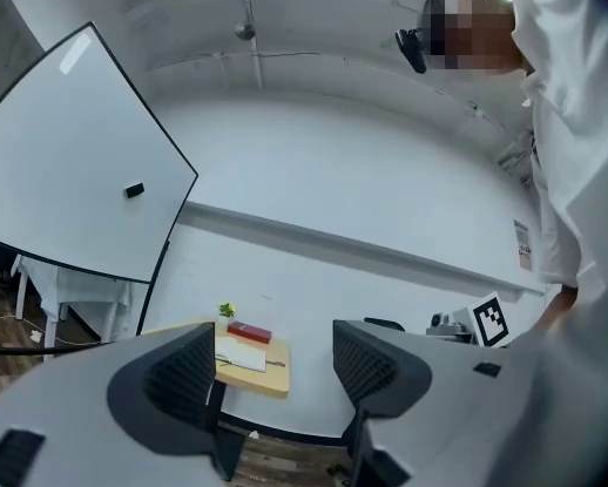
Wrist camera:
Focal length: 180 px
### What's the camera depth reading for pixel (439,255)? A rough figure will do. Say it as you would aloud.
one hundred seventeen centimetres

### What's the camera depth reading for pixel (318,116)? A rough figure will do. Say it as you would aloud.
one hundred forty-seven centimetres

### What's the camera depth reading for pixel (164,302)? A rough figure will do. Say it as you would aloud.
one hundred six centimetres

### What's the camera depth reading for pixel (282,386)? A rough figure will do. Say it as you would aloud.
fifty-one centimetres

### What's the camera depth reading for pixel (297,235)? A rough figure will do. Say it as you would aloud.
one hundred twenty-eight centimetres

